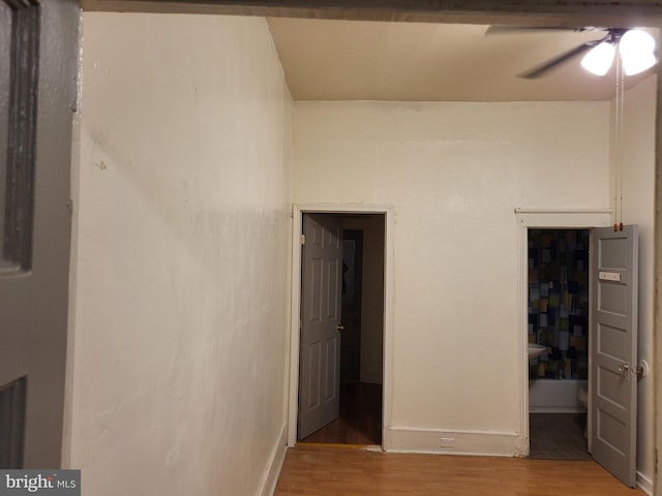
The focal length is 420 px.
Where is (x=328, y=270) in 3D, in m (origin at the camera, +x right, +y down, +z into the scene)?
(-0.03, 0.22, 4.25)

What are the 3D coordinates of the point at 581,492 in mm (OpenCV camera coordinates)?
(1800, 1755, 3021)

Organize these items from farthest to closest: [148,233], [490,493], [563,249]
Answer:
[563,249], [490,493], [148,233]

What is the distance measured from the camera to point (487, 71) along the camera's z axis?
3.10 meters

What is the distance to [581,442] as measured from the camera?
12.6ft

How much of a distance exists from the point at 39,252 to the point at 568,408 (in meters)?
5.31

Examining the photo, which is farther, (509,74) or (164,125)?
(509,74)

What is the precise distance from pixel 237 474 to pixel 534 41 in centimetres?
294

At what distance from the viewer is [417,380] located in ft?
12.1

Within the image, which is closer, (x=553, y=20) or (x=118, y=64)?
(x=553, y=20)

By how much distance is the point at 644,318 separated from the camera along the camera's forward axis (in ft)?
10.2

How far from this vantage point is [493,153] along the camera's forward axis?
3684 millimetres

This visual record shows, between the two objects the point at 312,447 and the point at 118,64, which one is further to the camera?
the point at 312,447

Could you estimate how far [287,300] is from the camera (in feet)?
12.0

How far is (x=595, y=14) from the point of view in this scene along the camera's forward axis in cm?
59

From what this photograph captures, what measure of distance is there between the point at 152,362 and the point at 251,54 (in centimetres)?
163

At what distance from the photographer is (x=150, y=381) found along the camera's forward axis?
1.06 metres

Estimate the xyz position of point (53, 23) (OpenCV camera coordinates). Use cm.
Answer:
(-33, -27, 51)

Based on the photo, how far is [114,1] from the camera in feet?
1.90

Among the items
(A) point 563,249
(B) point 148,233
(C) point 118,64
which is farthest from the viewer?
(A) point 563,249

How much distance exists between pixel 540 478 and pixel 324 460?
1.67m

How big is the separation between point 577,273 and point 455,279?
1.96 metres

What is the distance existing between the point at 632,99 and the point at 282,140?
2767mm
